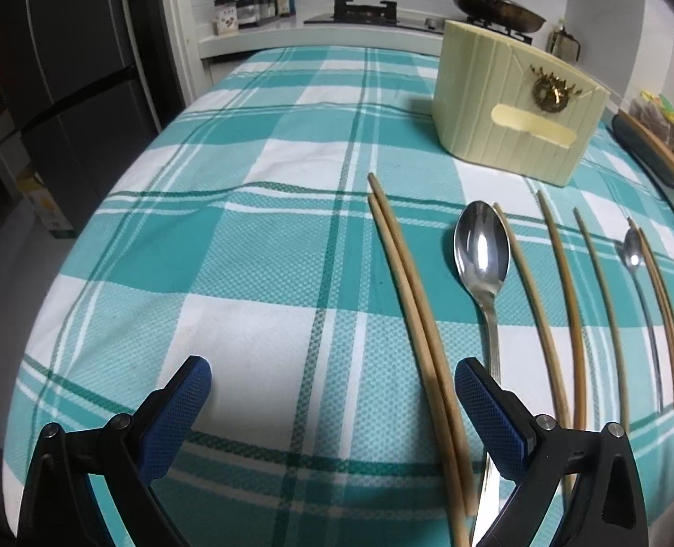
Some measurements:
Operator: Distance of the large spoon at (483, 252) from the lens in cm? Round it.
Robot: About 16 cm.
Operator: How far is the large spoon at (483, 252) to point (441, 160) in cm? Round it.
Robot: About 12 cm.
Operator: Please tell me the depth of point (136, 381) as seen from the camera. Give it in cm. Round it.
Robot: About 12 cm.
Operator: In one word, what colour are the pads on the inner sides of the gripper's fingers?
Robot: Blue
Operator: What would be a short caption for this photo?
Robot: Chopsticks and spoons on a checked tablecloth
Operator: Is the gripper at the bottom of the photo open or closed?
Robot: The gripper is open.
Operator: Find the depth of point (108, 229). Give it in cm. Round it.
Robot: About 19 cm.
